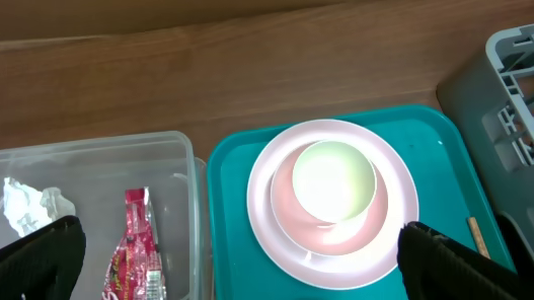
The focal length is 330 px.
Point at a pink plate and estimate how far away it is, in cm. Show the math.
Location: (375, 245)
Opposite edges: (295, 278), (365, 128)
Size in pixels = sqrt((365 - 295)^2 + (278 - 128)^2) = 166 px
True size ≈ 18.4 cm
Depth = focal length * true size / size in pixels = 330 * 18.4 / 166 = 36.6 cm
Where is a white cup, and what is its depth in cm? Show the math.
Location: (332, 181)
Opposite edges: (303, 151), (363, 210)
Size in pixels = sqrt((363 - 303)^2 + (210 - 151)^2) = 84 px
True size ≈ 7.3 cm
Depth = focal length * true size / size in pixels = 330 * 7.3 / 84 = 28.7 cm
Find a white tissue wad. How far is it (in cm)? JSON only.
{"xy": [30, 208], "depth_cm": 36.2}
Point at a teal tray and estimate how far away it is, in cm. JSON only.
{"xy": [226, 200], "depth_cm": 39.7}
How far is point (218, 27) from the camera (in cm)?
50.6
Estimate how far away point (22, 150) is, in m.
0.36
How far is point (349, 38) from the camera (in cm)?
47.0
